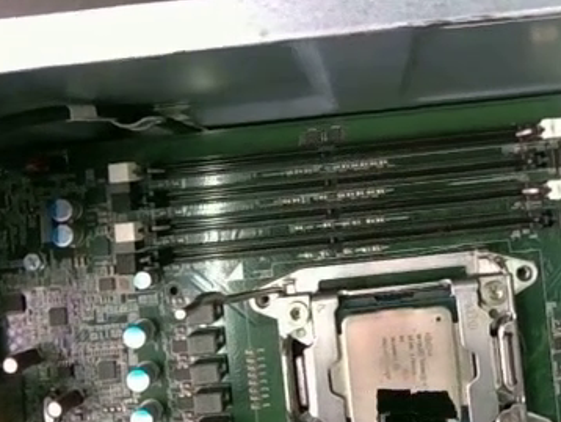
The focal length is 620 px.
- the cpu cover at pixel (x=492, y=322)–the case wall at pixel (x=367, y=21) distance: 16.4 centimeters.
- pixel (x=528, y=392)–pixel (x=63, y=19) distance: 20.0 centimeters.
- pixel (x=30, y=283)–pixel (x=470, y=278) distance: 15.9 centimeters.
- pixel (x=522, y=145)–pixel (x=560, y=391) distance: 8.9 centimeters.
- the case wall at pixel (x=367, y=21) depth: 7.5 centimeters.
- more distant of the cpu cover at pixel (x=492, y=322) / pixel (x=63, y=19): The cpu cover at pixel (x=492, y=322).
- pixel (x=470, y=278) camera depth: 21.3 centimeters.
